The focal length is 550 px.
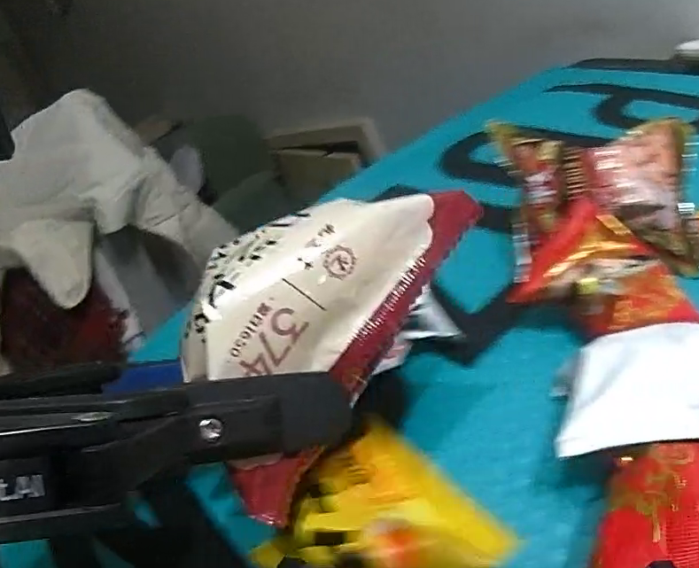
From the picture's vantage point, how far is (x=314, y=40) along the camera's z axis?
0.910 metres

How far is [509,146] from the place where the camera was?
24.7 centimetres

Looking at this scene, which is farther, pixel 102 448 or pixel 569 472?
pixel 569 472

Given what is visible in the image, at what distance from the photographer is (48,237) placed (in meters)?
0.670

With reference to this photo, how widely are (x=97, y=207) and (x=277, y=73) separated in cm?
55.0

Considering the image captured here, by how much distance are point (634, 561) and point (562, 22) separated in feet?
2.003

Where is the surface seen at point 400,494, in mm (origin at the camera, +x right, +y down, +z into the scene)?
(13, 54, 134)

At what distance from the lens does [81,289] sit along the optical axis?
0.688 m

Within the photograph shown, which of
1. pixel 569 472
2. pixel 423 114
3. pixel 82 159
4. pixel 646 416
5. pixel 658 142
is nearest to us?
pixel 646 416

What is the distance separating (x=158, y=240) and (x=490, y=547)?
0.700m

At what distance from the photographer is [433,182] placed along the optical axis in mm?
370

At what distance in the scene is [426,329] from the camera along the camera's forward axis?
222 mm

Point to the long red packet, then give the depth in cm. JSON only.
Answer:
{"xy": [667, 526], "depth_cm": 10.2}

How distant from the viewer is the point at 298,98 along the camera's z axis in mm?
1062

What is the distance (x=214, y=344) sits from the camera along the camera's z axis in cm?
13.1

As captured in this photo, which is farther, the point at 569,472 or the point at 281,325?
the point at 569,472

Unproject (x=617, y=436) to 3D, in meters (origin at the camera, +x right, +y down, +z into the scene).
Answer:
(0.070, 0.038, 0.126)

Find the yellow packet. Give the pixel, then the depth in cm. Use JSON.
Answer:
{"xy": [392, 526], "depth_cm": 12.7}

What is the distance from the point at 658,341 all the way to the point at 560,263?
6.2cm
